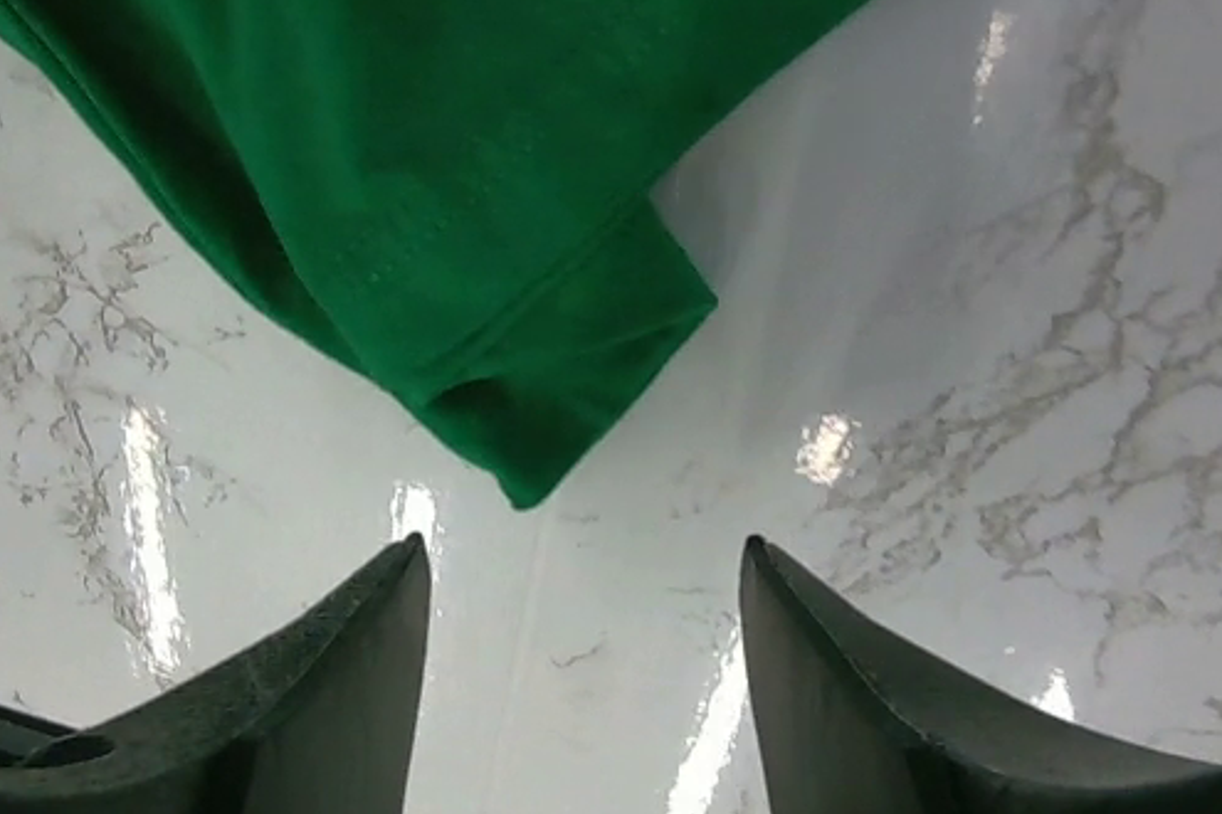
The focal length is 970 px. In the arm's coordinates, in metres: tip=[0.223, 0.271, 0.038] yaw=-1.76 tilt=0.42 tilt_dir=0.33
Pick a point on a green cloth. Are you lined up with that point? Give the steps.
Green cloth: at (398, 70)
Going straight down, the gripper lands at: (619, 467)
Gap right in the picture ≈ -0.028 m
Gap up in the picture ≈ 0.070 m
Picture right, in the arm's axes = (cos(yaw), sin(yaw)) = (cos(-1.76), sin(-1.76)) = (-0.188, -0.982)
Picture up, in the arm's axes = (-sin(yaw), cos(yaw)) = (0.982, -0.188)
Move = gap right × picture right + gap up × picture up = -0.028 × (-0.188, -0.982) + 0.070 × (0.982, -0.188) = (0.074, 0.014) m
New position = tip + move = (0.223, 0.271) + (0.074, 0.014) = (0.297, 0.285) m
Length of the move = √(0.074² + 0.014²) = 0.075 m
Lined up (within 0.02 m)? 0.075 ≥ 0.02, so no
